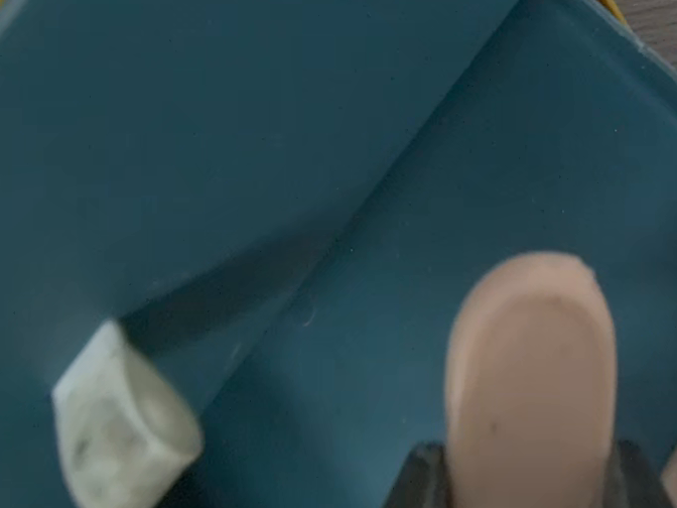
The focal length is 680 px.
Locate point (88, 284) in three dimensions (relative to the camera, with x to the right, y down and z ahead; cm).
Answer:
(-3.1, 0.2, 10.3)

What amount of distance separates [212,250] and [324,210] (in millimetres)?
19

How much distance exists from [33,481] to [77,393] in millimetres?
26

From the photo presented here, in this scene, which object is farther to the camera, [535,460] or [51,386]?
[51,386]

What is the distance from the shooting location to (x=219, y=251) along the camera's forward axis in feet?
0.368

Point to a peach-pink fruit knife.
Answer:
[528, 358]

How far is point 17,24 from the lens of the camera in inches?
2.89

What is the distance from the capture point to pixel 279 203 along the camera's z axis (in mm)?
112

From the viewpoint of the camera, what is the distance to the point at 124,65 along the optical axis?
8.2cm

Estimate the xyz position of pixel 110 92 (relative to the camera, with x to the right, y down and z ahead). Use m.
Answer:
(-0.025, -0.018, 0.084)

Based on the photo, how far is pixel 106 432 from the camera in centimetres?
10.5

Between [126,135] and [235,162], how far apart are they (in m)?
0.016

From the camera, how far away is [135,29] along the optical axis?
0.260ft

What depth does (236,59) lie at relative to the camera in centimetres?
8.8

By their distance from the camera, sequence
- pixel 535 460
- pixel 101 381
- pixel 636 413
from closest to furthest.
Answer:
pixel 535 460, pixel 101 381, pixel 636 413

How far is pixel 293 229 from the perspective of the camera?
118mm

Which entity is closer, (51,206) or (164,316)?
(51,206)

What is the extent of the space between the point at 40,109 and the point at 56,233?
0.018 metres
